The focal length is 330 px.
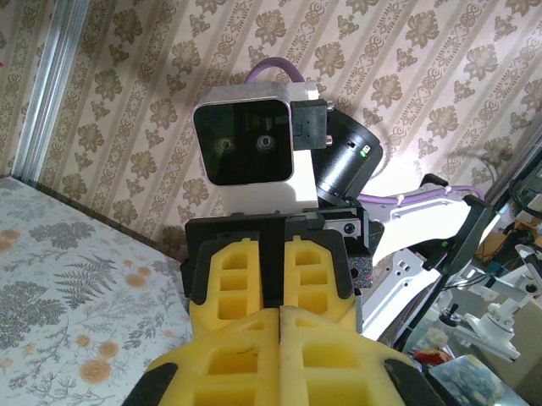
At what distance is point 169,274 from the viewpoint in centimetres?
73.1

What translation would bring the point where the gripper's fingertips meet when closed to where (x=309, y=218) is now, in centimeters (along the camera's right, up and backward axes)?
(1.5, 2.7, -6.4)

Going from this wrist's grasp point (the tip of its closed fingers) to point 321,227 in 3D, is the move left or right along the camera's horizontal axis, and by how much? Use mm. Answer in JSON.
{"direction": "right", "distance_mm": 20}

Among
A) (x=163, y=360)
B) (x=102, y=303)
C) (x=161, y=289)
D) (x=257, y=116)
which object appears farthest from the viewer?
(x=161, y=289)

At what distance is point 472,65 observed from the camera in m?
0.681

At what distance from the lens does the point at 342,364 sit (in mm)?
73

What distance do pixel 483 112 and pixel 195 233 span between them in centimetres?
76.1

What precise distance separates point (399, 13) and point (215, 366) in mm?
779

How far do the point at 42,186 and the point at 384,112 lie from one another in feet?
2.805

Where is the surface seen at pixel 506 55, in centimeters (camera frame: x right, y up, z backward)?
(47.9, 30.5, -67.1)

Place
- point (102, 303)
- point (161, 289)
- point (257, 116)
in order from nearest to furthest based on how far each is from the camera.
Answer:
point (257, 116) < point (102, 303) < point (161, 289)

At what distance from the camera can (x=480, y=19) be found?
2.159 ft

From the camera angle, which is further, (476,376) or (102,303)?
(476,376)

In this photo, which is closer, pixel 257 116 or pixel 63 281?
pixel 257 116

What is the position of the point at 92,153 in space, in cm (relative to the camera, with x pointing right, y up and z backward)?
(-44.2, 12.2, -79.9)

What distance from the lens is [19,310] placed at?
487 mm

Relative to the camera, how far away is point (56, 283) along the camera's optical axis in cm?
56.1

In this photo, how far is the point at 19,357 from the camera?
429 millimetres

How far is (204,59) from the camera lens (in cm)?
72.0

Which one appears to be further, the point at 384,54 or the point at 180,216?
the point at 180,216

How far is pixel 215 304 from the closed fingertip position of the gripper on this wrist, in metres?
0.033

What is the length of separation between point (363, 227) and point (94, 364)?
47.6 cm

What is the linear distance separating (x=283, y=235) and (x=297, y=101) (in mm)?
64

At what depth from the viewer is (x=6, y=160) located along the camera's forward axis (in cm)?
75.9

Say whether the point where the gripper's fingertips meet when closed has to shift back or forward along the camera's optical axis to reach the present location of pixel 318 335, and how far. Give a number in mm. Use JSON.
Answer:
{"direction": "back", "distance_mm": 20}

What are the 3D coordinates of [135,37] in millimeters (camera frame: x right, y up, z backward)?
(-304, 366, -719)

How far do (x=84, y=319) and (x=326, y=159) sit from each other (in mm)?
501
